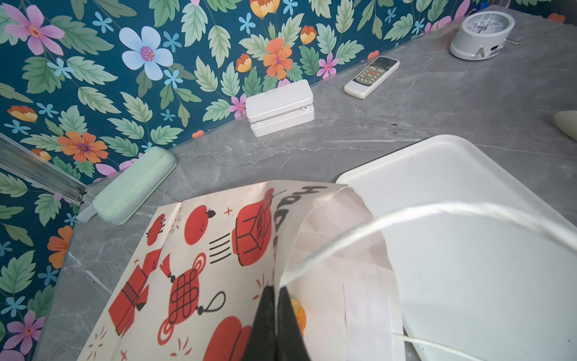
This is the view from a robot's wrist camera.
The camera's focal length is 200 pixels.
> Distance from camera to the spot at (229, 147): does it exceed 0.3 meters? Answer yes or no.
Yes
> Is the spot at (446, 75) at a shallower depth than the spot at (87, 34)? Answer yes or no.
No
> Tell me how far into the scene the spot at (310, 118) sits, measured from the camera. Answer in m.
It's roughly 0.435 meters from the lens.
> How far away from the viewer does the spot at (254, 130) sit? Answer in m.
The spot at (254, 130) sits about 0.438 meters away.
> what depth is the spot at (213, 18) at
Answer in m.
About 0.387 meters.
